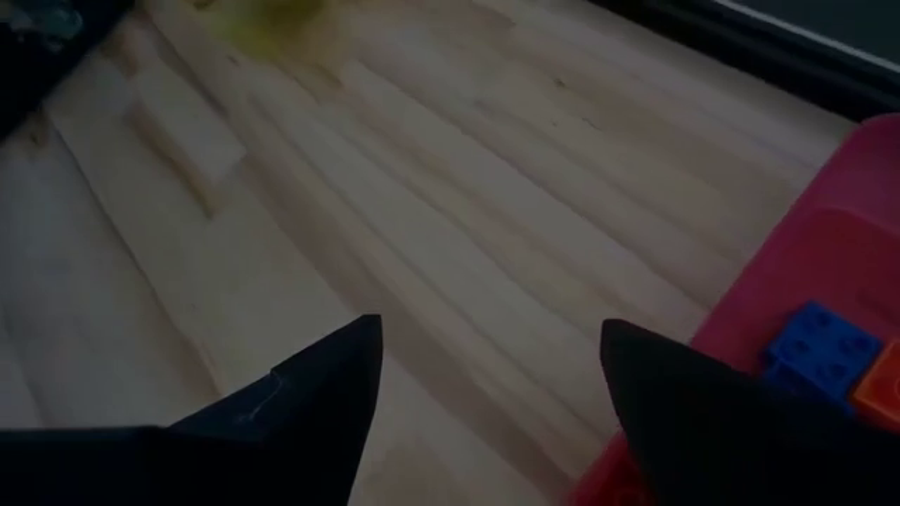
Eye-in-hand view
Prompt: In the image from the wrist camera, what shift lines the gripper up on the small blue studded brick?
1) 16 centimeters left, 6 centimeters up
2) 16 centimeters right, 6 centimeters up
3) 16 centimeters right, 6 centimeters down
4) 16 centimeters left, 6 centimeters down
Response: 3

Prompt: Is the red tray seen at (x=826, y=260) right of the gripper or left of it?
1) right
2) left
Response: 1

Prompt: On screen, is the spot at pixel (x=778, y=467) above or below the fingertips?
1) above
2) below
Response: 2

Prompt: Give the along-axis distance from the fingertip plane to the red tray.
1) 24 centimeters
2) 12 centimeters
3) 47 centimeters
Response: 2

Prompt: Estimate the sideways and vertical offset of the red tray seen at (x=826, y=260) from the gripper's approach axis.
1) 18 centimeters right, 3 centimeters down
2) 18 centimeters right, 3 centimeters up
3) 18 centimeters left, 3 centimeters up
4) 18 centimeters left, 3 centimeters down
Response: 1

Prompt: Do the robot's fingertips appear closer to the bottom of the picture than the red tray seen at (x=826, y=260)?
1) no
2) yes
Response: 2

